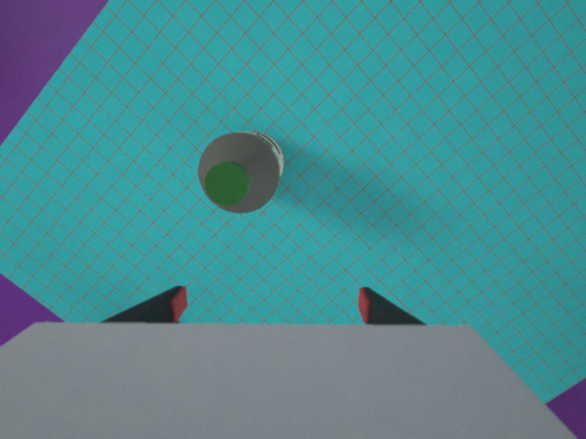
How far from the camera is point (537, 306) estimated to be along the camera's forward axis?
432mm

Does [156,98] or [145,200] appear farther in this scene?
[145,200]

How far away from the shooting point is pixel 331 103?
1.188 ft

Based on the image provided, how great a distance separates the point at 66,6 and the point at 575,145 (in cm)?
127.8

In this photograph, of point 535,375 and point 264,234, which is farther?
point 535,375

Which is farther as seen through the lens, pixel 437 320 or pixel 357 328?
pixel 437 320

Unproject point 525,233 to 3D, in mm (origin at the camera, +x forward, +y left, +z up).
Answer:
(403, -294, -18)

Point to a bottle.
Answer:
(234, 177)

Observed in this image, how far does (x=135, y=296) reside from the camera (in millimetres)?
432

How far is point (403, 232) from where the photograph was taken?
1.325ft

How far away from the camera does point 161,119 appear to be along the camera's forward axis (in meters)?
0.368

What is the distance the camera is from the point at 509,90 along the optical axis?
0.357 m

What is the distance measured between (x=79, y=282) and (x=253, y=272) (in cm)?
23.4

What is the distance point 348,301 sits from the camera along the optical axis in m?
0.431

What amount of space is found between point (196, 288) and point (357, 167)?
26.3 centimetres

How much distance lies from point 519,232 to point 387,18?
30.2 centimetres

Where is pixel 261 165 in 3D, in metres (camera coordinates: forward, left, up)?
(0.251, 0.025, 0.043)

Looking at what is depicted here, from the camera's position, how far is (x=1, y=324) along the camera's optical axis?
125.2 cm
